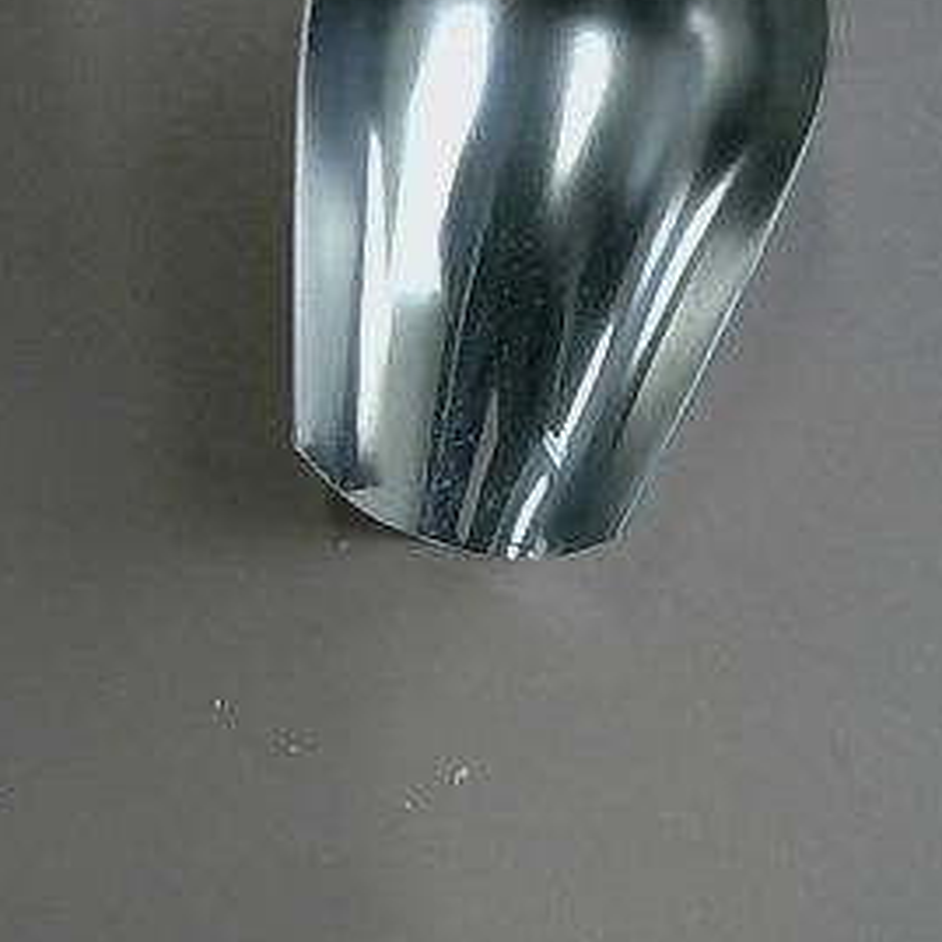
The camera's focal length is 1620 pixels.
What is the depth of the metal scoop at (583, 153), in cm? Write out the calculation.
Real size: about 9.5 cm
Edge pixels: (294, 147), (798, 158)
Apparent size = sqrt((798 - 294)^2 + (158 - 147)^2) = 504 px
Depth = focal length * real size / apparent size = 1620 * 9.5 / 504 = 30.5 cm
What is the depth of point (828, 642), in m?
0.338
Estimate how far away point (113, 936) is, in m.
0.347
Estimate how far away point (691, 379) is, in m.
0.320
